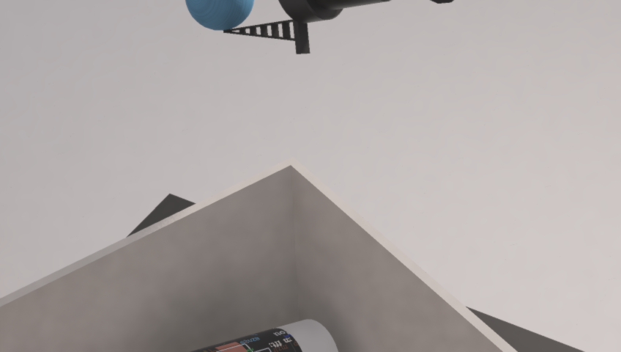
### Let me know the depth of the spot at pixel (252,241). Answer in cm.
98.7

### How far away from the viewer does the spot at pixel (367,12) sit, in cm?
312.7

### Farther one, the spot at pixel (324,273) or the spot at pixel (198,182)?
spot at pixel (198,182)

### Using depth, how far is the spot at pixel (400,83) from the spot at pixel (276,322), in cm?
183.5

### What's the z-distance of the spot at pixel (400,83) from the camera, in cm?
284.7

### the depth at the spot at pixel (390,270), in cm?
88.4

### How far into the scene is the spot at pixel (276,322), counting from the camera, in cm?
108.0

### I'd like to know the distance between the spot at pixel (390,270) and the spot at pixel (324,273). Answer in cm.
13.0

